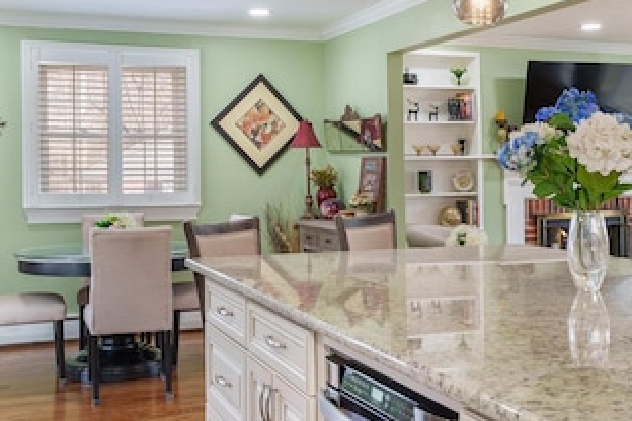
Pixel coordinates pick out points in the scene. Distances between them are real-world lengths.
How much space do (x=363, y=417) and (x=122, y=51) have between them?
5.34 meters

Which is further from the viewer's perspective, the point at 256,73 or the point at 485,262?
the point at 256,73

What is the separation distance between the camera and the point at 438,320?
6.46ft

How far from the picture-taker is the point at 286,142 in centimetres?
709

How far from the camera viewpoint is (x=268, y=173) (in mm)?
7066

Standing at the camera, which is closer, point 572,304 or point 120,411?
point 572,304

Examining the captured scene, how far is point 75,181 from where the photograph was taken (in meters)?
6.59

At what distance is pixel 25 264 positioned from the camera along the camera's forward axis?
524 centimetres

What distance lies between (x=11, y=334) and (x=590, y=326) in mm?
5551

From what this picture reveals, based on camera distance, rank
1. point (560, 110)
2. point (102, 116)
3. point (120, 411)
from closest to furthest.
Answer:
point (560, 110) < point (120, 411) < point (102, 116)

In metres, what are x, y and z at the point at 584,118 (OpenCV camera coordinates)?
(0.68, -0.23, 2.07)

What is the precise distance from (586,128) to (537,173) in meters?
0.19

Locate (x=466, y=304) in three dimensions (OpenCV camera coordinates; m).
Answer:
(0.40, 0.25, 2.20)

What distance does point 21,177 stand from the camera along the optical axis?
256 inches

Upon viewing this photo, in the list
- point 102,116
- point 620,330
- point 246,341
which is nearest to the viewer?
point 620,330

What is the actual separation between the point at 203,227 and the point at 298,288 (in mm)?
1605

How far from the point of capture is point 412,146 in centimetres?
739

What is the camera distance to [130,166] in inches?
264

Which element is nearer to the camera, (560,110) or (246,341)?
(560,110)

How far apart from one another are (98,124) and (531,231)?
389cm

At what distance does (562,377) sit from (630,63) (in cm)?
736

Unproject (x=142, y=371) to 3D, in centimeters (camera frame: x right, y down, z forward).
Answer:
(-105, 98, 537)

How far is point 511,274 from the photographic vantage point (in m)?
2.79
